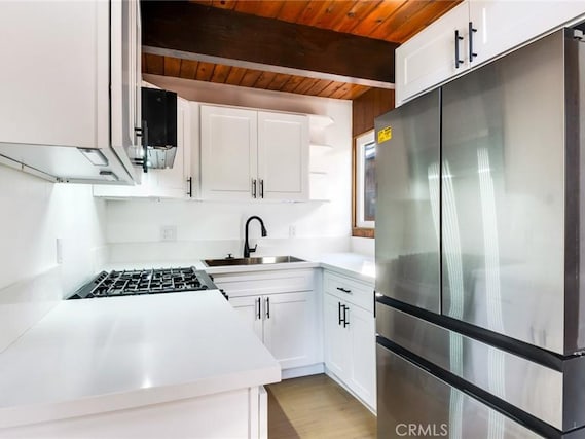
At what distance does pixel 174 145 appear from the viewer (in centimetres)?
117

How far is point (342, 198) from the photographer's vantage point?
3227 mm

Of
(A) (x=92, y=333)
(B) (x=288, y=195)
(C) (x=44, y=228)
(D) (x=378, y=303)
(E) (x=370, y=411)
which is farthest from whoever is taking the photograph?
(B) (x=288, y=195)

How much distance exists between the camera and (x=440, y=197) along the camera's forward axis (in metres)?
1.31

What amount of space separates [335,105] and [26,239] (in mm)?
2784

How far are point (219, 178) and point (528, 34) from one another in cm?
193

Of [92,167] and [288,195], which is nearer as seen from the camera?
[92,167]

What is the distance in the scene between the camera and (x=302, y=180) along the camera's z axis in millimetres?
2744

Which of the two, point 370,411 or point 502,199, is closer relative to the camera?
point 502,199

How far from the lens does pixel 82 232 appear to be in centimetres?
163

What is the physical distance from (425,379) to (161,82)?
8.73ft

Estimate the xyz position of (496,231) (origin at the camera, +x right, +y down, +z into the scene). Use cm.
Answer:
(66, 4, 110)

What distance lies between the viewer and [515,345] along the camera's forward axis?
3.50ft

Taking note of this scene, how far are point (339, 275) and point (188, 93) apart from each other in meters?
1.90

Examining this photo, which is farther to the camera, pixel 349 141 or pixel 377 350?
pixel 349 141

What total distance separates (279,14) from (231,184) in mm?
1172

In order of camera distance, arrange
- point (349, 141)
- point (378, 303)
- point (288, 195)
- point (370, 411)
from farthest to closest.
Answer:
1. point (349, 141)
2. point (288, 195)
3. point (370, 411)
4. point (378, 303)

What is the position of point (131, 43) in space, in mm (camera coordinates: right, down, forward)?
(-427, -464, 855)

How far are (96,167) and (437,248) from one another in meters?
1.23

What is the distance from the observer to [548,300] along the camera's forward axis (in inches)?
38.0

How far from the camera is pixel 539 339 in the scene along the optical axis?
99 centimetres

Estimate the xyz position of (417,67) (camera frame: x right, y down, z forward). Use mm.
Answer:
(668, -814, 1796)

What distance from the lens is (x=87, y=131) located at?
0.62 metres
